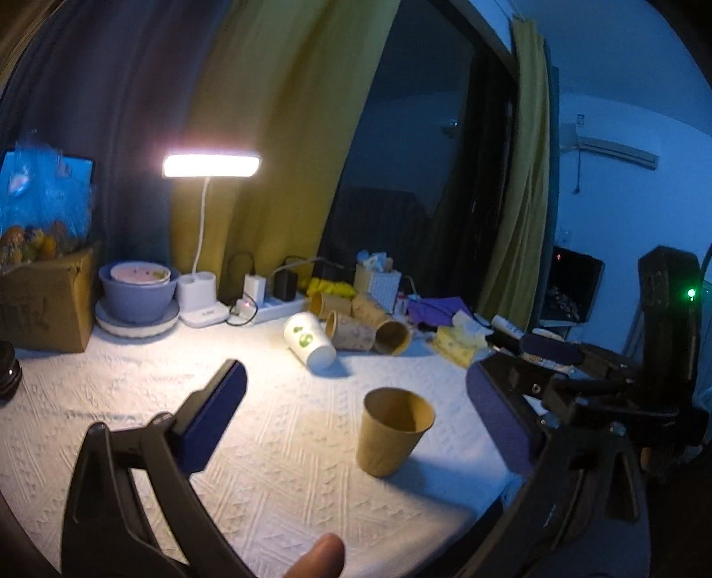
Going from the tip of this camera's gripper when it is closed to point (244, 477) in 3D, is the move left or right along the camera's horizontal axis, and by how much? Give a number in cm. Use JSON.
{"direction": "left", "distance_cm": 10.4}

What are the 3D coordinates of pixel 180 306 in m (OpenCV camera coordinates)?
(-0.340, 0.036, 0.449)

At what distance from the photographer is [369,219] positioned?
3.126ft

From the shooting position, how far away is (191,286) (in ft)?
1.481

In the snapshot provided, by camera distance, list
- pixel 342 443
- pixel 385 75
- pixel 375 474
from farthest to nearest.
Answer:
pixel 385 75 > pixel 342 443 > pixel 375 474

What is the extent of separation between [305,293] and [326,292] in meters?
0.092

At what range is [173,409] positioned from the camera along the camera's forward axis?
239 mm

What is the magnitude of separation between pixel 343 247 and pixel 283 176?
383mm

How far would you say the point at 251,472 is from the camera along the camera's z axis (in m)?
0.204

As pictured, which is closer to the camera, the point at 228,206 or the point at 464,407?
the point at 464,407

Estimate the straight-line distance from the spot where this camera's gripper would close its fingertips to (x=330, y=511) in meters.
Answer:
0.176

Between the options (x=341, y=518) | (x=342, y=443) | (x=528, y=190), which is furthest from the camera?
(x=528, y=190)

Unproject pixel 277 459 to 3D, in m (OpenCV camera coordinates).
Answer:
(-0.080, 0.176, 0.230)

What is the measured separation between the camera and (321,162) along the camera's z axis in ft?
1.832

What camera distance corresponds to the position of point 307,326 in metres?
0.434

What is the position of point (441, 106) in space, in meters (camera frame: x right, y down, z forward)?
(0.431, -0.913, 1.096)

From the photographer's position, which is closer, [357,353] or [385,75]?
[357,353]

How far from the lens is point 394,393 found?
270 millimetres

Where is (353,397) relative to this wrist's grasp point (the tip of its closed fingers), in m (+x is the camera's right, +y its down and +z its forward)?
(-0.002, 0.124, 0.240)

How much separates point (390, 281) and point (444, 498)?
0.557 m

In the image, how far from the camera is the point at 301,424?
293 mm

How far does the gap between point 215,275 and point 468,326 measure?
1.818 feet

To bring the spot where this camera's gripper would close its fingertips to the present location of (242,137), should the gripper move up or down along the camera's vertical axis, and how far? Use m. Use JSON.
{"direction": "up", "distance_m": 0.319}

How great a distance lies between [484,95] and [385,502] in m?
1.645

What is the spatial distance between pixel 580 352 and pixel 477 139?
4.402ft

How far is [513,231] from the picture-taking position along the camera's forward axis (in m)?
1.110

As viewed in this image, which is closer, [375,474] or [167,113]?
[375,474]
